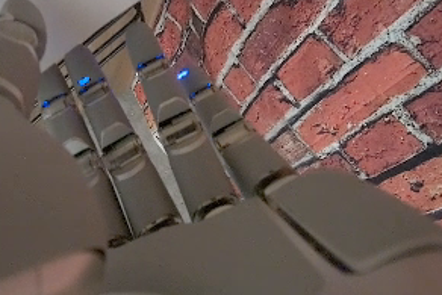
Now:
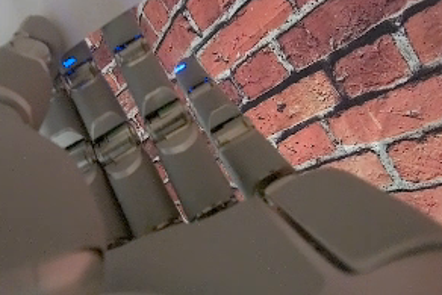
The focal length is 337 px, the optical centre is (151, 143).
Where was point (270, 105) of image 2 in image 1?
[399, 183]
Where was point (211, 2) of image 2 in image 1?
[309, 69]
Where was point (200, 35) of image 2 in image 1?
[297, 105]
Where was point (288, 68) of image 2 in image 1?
[423, 140]
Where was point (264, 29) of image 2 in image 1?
[384, 95]
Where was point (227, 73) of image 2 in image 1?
[336, 146]
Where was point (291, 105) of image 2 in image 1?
[432, 184]
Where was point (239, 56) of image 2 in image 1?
[351, 127]
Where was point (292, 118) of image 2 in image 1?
[436, 200]
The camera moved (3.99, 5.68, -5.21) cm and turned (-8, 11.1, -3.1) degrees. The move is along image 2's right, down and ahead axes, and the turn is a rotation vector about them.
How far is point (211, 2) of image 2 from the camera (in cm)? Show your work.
In image 1: (309, 69)
Lens distortion: small, but non-square pixels can throw off triangulation
Depth by eye ≈ 56.2 cm
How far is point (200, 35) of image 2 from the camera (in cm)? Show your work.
In image 1: (297, 105)
Lens distortion: small, but non-square pixels can throw off triangulation
Depth by eye ≈ 60.6 cm
